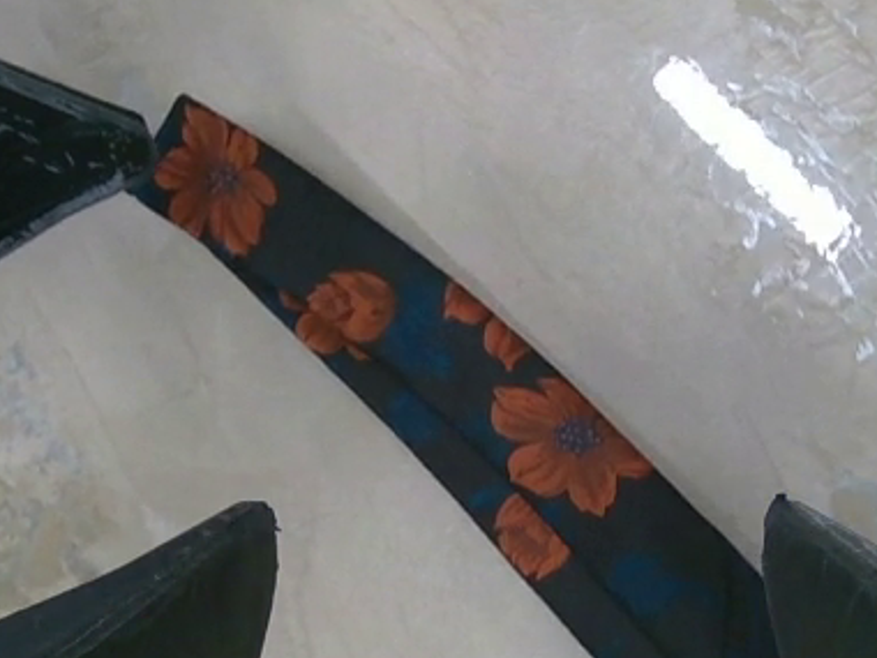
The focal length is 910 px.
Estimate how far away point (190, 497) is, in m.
0.30
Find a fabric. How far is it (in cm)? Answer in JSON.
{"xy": [635, 571], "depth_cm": 23.1}
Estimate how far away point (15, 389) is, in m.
0.33
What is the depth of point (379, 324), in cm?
25.7
